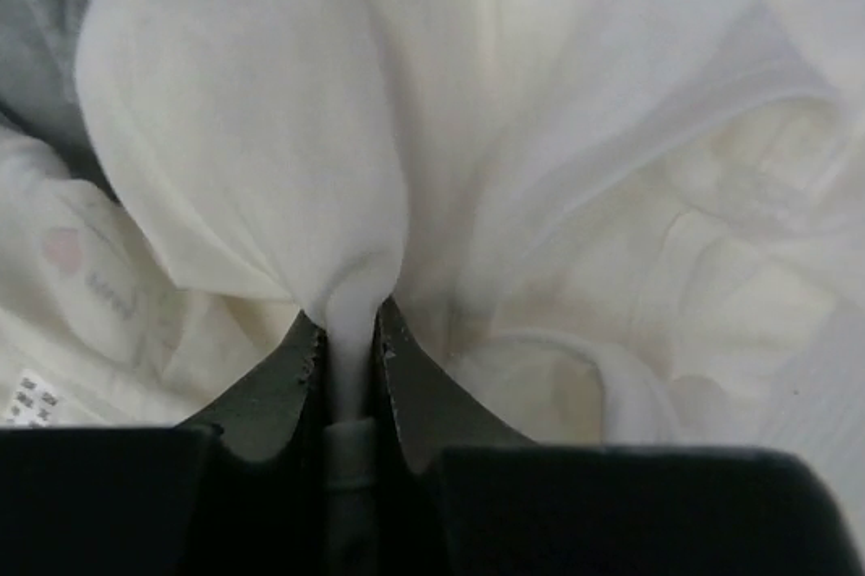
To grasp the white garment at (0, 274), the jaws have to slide left.
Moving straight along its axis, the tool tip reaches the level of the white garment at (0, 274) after 0.012 m.
